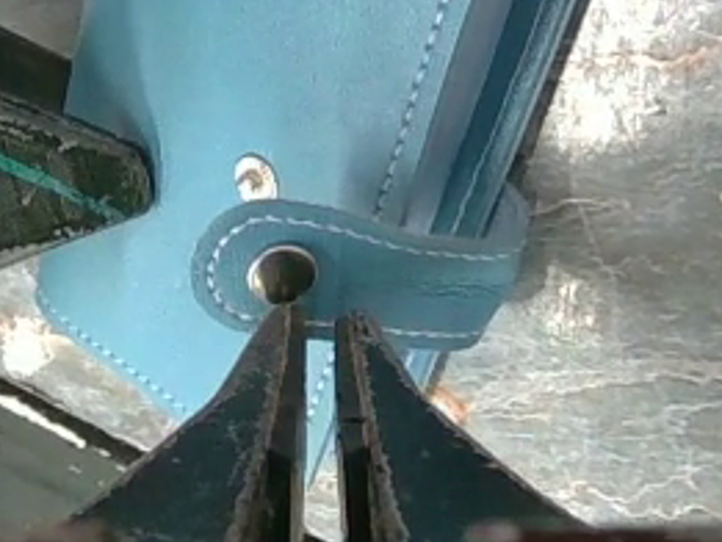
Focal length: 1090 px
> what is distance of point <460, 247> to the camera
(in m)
I'd estimate 0.149 metres.
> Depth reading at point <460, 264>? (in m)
The camera is 0.149 metres from point <460, 264>.
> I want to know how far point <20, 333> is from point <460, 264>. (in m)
About 0.133 metres apart.
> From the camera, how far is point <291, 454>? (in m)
0.097 metres or so.
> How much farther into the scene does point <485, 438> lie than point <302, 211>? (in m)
It's 0.034 metres farther away.
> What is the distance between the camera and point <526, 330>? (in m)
Point <526, 330> sits about 0.174 metres away.
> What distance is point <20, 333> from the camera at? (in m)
0.245 metres.
